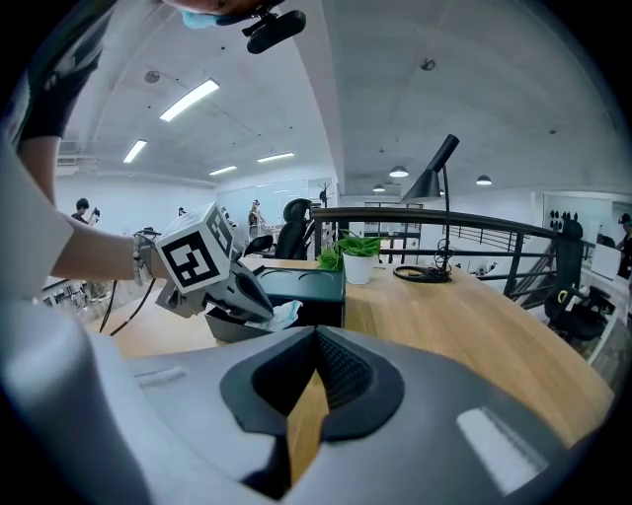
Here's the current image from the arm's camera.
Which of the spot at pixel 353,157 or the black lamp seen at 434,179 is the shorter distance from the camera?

black lamp seen at 434,179

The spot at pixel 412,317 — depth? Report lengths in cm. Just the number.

29.8

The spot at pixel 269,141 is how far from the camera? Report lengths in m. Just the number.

4.014

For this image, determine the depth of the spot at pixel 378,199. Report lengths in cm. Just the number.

625.9

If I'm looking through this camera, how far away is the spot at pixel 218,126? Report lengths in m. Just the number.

2.831

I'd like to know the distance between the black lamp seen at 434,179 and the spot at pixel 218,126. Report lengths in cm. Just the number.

490.9

